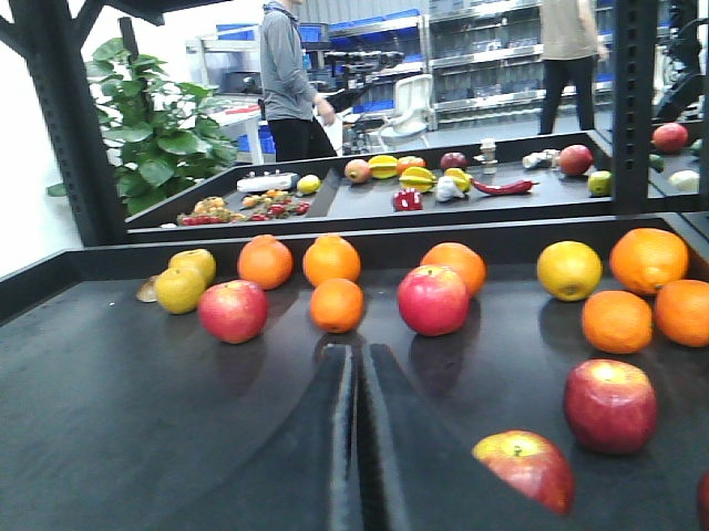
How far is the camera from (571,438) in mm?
510

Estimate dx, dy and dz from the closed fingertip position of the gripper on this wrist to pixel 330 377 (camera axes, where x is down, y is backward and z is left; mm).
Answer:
(-7, 21, 4)

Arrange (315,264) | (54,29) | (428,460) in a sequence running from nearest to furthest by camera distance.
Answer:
(428,460) → (315,264) → (54,29)

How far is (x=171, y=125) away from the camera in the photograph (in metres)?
2.55

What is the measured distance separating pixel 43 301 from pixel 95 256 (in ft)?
0.42

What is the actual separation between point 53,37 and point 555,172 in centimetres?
121.1

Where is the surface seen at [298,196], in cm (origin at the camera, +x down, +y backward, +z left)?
(-15.8, -163.5, 16.2)

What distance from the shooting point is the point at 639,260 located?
0.73 metres

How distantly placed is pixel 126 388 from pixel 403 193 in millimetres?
740

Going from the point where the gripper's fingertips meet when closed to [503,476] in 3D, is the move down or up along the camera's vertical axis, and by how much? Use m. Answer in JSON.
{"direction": "down", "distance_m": 0.128}

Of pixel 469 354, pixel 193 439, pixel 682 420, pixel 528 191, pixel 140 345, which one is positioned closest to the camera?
pixel 682 420

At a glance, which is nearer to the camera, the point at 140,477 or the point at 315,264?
the point at 140,477

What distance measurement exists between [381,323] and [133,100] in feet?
7.26

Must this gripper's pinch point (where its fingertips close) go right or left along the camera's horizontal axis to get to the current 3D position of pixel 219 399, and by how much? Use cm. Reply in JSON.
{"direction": "left", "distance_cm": 15.8}

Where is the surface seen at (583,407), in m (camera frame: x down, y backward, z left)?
(0.136, -0.472, -0.197)

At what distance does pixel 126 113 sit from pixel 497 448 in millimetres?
2565

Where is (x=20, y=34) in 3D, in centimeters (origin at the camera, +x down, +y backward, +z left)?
(-39.5, -101.3, 61.0)

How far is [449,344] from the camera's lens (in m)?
0.71

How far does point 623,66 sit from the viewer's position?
0.82 meters

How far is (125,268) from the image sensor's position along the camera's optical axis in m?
1.12

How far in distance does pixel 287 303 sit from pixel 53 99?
2.069 ft

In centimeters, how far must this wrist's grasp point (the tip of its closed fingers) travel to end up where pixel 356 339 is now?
63.9

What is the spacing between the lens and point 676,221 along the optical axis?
83.1 centimetres

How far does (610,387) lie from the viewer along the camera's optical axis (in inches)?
18.43

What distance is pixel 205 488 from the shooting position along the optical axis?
51.7cm

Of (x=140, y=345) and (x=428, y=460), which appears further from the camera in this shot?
(x=140, y=345)
